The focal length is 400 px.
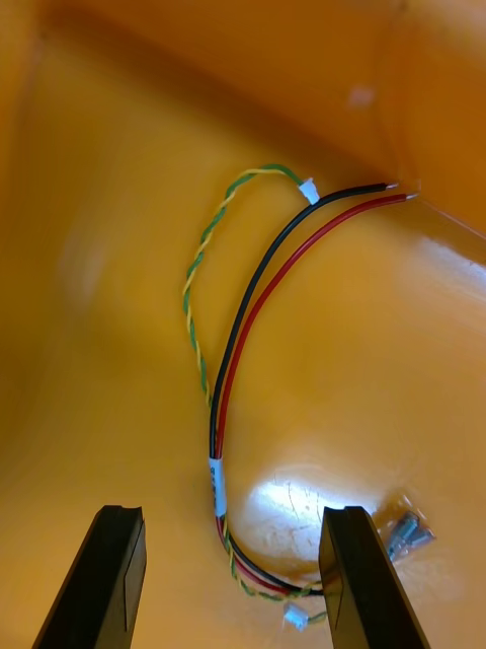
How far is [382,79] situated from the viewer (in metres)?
0.094

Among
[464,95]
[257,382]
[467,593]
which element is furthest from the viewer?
[467,593]

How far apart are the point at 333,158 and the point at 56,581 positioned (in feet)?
0.596

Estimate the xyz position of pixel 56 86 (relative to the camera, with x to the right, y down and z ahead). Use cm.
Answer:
(-4.4, -5.9, 9.7)

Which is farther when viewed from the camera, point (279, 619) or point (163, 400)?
point (279, 619)

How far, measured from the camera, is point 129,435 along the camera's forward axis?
131 millimetres

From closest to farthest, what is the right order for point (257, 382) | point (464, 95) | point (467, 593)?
point (464, 95), point (257, 382), point (467, 593)

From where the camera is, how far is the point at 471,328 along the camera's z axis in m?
0.113

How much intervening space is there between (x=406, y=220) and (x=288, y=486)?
0.301 feet

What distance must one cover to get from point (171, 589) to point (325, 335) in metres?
0.120

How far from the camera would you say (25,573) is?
15.6 cm

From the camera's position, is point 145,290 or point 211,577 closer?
point 145,290

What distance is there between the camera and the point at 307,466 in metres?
0.132

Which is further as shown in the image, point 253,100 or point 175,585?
point 175,585

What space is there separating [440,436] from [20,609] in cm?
17.9

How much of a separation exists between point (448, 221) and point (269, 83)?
5.7 cm

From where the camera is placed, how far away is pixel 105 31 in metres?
0.093

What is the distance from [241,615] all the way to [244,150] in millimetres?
170

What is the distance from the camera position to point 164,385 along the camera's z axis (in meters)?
0.124

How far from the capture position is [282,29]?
0.091 metres

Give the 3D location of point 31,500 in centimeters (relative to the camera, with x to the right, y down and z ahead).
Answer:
(-7.3, 6.4, 14.3)

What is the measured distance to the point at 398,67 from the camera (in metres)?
0.093

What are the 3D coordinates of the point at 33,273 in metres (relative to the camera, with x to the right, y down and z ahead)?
(-0.057, -0.015, 0.114)
